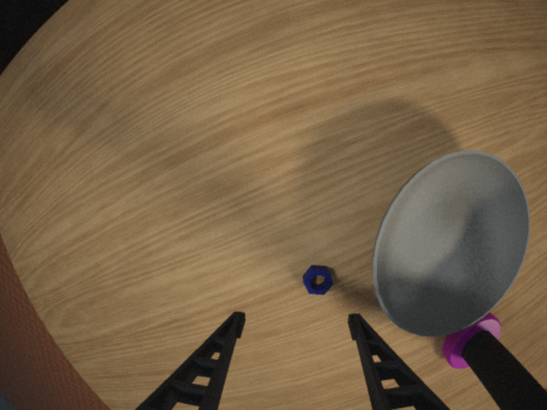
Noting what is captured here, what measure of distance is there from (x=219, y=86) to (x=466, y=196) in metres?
0.267

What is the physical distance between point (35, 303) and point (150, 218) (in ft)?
1.049

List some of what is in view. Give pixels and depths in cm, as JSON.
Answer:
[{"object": "nut", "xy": [320, 286], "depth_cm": 25.2}, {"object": "bowl", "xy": [450, 243], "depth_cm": 23.8}]

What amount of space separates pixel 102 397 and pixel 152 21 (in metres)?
0.587

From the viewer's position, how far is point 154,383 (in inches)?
12.21

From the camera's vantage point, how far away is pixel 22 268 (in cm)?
29.5

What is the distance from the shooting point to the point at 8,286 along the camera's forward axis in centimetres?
108.2

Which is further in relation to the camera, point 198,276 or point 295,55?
point 198,276

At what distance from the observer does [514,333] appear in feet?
0.854

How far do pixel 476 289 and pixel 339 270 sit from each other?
15.8 cm

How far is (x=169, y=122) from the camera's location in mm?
239

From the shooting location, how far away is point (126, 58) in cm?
22.9

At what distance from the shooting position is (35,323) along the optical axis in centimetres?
110.7

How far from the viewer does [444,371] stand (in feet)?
0.908

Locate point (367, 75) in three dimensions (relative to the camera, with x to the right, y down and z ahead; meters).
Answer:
(0.085, -0.121, 0.218)

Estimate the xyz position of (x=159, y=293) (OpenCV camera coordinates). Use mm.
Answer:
(-131, 99, 275)

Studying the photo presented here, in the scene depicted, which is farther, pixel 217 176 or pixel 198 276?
pixel 198 276
